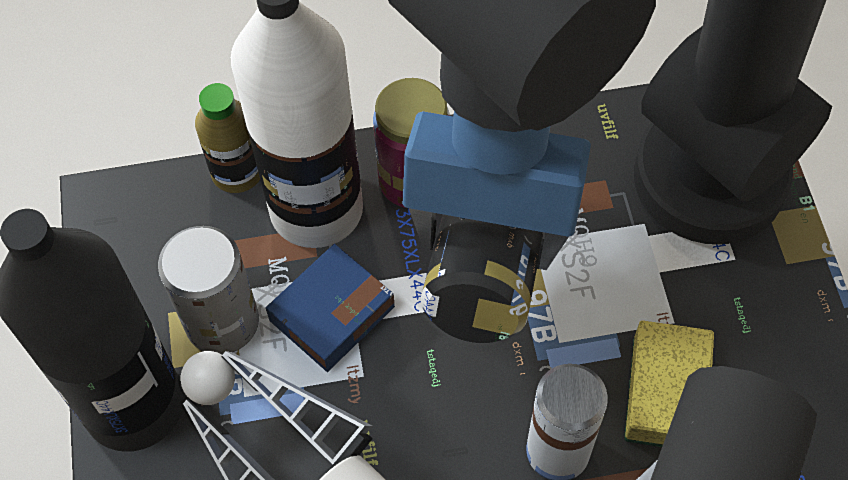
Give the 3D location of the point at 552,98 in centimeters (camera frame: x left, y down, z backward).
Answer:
(-7.3, -8.0, -69.1)

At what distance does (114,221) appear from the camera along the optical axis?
1.138 m

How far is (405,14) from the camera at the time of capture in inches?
28.28

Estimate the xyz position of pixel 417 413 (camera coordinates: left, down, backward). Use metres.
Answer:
(0.006, 0.148, -1.045)

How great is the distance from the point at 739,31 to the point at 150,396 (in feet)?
1.737

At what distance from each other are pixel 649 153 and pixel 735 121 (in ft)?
0.473

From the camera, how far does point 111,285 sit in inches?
33.03

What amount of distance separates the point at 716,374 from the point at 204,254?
0.486 metres

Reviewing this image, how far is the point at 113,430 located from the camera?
98.6 centimetres

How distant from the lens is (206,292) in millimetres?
968

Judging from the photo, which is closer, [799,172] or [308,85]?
[308,85]

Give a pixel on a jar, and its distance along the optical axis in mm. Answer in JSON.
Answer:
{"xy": [481, 279], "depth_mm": 826}

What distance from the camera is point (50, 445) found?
188.4cm

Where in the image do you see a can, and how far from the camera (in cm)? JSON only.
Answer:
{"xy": [209, 289], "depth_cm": 96.8}

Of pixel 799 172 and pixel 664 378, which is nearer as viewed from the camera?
pixel 664 378

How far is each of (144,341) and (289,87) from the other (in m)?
0.219

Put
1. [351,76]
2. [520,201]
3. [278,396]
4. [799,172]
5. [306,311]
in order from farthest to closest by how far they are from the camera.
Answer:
[351,76]
[799,172]
[306,311]
[278,396]
[520,201]

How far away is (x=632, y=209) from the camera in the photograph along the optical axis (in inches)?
44.73

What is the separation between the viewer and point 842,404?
104.3cm
